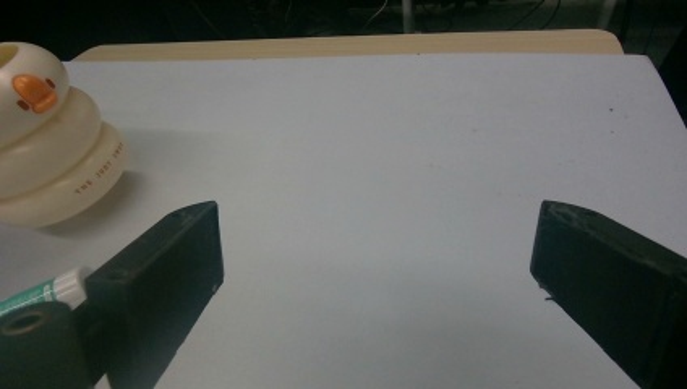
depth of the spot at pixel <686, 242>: 19 centimeters
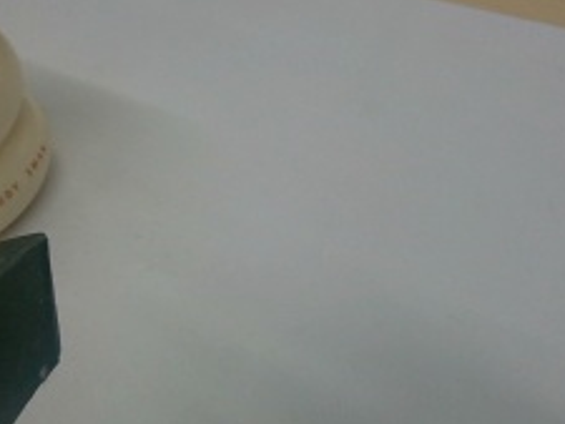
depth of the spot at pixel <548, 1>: 36 centimeters
